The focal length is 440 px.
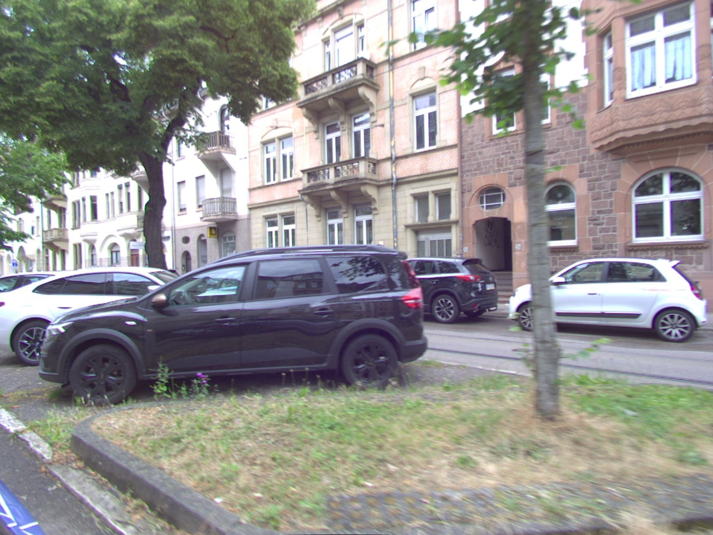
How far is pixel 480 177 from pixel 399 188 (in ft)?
10.7

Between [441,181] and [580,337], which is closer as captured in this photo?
[580,337]

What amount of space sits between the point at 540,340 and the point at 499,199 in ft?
34.1

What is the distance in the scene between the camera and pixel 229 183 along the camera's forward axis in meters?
24.4

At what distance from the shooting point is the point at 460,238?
15.5 meters

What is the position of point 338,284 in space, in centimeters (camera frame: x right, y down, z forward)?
(-20, 18, 500)

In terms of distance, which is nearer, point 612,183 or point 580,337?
point 580,337

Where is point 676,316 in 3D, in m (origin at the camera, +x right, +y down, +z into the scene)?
(5.75, 0.86, 8.16)

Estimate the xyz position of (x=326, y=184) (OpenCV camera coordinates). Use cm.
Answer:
(-122, -328, 1814)

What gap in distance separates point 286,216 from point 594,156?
13.5 metres

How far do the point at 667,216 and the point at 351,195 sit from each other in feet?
35.7

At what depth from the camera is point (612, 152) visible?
41.6ft

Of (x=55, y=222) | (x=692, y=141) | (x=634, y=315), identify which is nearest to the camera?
(x=634, y=315)

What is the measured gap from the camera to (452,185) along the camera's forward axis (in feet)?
51.7

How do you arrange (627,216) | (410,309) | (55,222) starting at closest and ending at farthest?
(410,309) < (627,216) < (55,222)

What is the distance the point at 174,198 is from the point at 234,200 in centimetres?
700

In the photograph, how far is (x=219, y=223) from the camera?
969 inches

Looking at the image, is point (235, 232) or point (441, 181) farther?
point (235, 232)

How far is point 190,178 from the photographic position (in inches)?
1056

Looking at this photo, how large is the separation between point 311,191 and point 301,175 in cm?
245

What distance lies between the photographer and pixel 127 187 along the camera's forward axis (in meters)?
31.4

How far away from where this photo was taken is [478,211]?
49.9ft

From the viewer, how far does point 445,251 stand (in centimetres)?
1631
